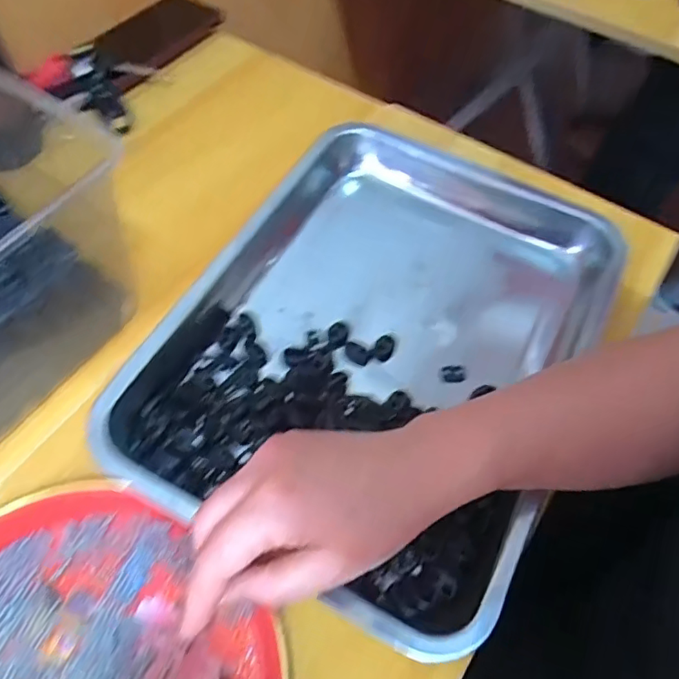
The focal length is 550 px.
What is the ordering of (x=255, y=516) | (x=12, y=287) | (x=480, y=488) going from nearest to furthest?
(x=255, y=516), (x=480, y=488), (x=12, y=287)

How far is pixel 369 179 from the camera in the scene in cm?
50.8

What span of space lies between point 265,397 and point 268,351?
4.1cm

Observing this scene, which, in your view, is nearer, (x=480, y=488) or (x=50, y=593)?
(x=480, y=488)

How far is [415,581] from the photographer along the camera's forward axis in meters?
0.324

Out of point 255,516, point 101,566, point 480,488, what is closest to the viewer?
point 255,516

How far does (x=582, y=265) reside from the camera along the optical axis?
46.0 centimetres

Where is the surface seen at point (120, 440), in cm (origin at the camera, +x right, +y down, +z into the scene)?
(-14.2, 6.6, 35.4)

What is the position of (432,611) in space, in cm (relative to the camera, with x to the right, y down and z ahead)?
(5.4, 15.8, 31.4)

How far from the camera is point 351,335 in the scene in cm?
41.9

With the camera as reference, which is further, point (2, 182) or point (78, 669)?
point (2, 182)

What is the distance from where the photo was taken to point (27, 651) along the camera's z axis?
0.986 feet

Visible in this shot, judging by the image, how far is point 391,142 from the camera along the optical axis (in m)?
0.497

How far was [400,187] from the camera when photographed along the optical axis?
0.503m

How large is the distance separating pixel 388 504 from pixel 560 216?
0.329 metres

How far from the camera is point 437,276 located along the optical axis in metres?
0.467

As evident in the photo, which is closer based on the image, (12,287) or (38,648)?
(38,648)

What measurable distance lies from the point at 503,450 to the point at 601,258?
0.258 metres

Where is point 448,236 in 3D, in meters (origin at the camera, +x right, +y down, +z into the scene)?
(0.097, -0.092, 0.491)

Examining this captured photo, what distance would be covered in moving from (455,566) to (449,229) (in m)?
0.288

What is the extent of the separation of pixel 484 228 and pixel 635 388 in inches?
9.24

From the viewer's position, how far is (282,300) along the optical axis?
443 mm

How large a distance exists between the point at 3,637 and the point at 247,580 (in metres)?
0.178
